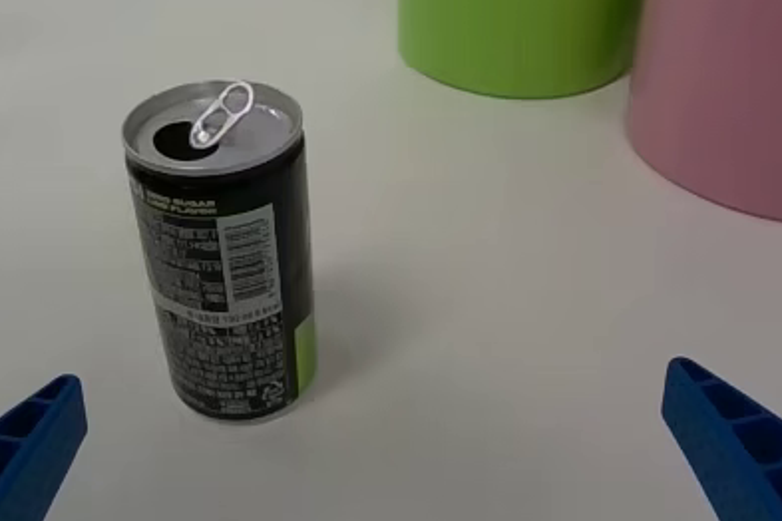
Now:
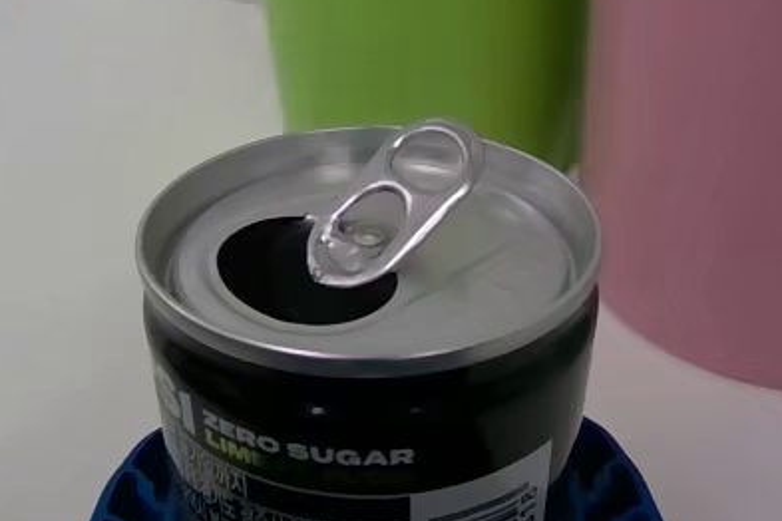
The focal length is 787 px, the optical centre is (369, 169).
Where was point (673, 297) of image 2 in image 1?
[695, 151]
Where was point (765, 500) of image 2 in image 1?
[745, 284]
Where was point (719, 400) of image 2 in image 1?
[721, 228]
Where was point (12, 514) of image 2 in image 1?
hidden
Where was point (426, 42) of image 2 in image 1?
out of view
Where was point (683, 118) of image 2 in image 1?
[716, 6]
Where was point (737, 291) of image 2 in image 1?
[743, 143]
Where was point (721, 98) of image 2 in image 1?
out of view
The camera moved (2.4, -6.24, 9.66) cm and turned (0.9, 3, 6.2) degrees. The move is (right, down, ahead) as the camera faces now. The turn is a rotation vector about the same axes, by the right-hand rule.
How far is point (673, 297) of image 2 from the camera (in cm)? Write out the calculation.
Match in image 1: (695, 151)
Lens distortion: small
With the camera's turn undone = (695, 151) rotated by (-0.9, -3, -6.2) degrees = (645, 131)
Shift in y = 131 - 297 = -166 px
Pixels from centre = 131 - 169 = -38 px
Depth = (focal length * move down - pixels from centre * move ahead) / shift = (787 * (-6.24) - (-38) * 9.66) / (-166) = (-4910.88 - (-367.08)) / (-166) = -4543.8 / (-166) = 27.4 cm
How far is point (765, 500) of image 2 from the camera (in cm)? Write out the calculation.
Match in image 1: (745, 284)
Lens distortion: small
With the camera's turn undone = (745, 284) rotated by (-0.9, -3, -6.2) degrees = (707, 256)
Shift in y = 256 - 500 = -244 px
Pixels from centre = 256 - 169 = 87 px
Depth = (focal length * move down - pixels from centre * move ahead) / shift = (787 * (-6.24) - 87 * 9.66) / (-244) = (-4910.88 - 840.42) / (-244) = -5751.3 / (-244) = 23.6 cm
